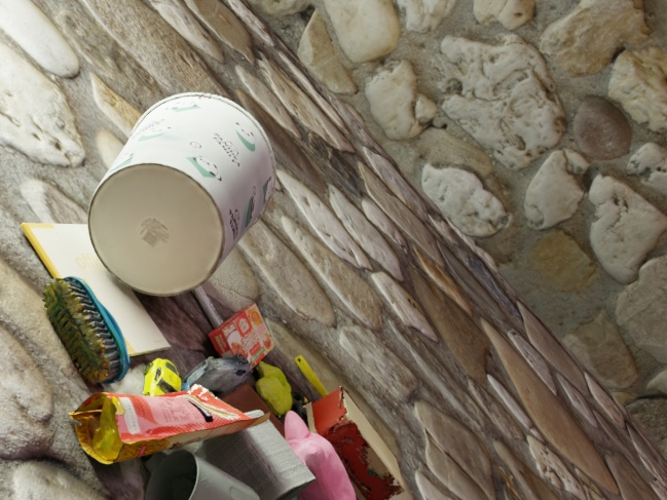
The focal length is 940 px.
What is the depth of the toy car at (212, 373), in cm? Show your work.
Edge pixels: (183, 378), (251, 373)
Real size across the view ≈ 9.1 cm
Size in pixels = √((251 − 183)² + (378 − 373)²) = 68 px
Distance = focal length × real size / size in pixels = 940 × 9.1 / 68 = 125.8 cm
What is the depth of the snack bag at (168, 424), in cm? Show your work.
Edge pixels: (86, 454), (261, 410)
Real size across the view ≈ 20.0 cm
Size in pixels = √((261 − 86)² + (454 − 410)²) = 180 px
Distance = focal length × real size / size in pixels = 940 × 20.0 / 180 = 104.4 cm
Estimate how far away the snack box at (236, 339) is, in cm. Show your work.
Edge pixels: (215, 350), (265, 322)
Real size across the view ≈ 8.5 cm
Size in pixels = √((265 − 215)² + (350 − 322)²) = 57 px
Distance = focal length × real size / size in pixels = 940 × 8.5 / 57 = 140.2 cm
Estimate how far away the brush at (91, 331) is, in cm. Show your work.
Edge pixels: (58, 278), (117, 381)
Real size across the view ≈ 13.8 cm
Size in pixels = √((117 − 58)² + (381 − 278)²) = 119 px
Distance = focal length × real size / size in pixels = 940 × 13.8 / 119 = 109.0 cm
